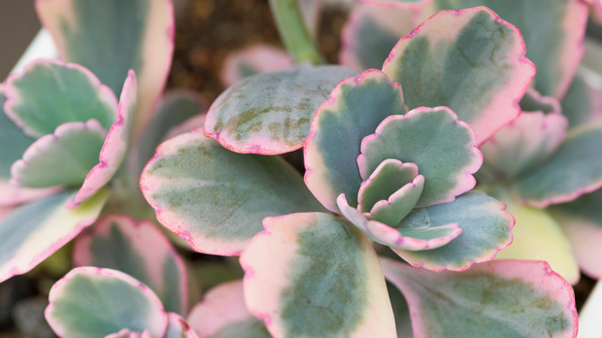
<question>What's the camera's distance to the small rosette of leaves at (403, 175)?
A. 74.2 centimetres
B. 120.4 centimetres
C. 45.8 centimetres
D. 28.2 centimetres</question>
<answer>D</answer>
<question>Estimate the distance from the camera to the pink-edged leaf at (490, 331).
A. 29.4 centimetres
B. 16.6 centimetres</question>
<answer>A</answer>
<question>What's nearer the camera in this picture, the point at (408, 185) or the point at (387, 17)?
A. the point at (408, 185)
B. the point at (387, 17)</question>
<answer>A</answer>
<question>What's the range from the camera to the point at (303, 320)?
A. 52.7 centimetres
B. 102.5 centimetres
C. 199.1 centimetres
D. 27.1 centimetres</question>
<answer>D</answer>
<question>Report the depth value at the point at (346, 180).
A. 14.8 centimetres
B. 54.9 centimetres
C. 28.5 centimetres</question>
<answer>C</answer>
<question>What's the length of the vector from the small rosette of leaves at (403, 175) to the point at (303, 320)?
A. 2.9 centimetres
B. 4.1 centimetres</question>
<answer>B</answer>
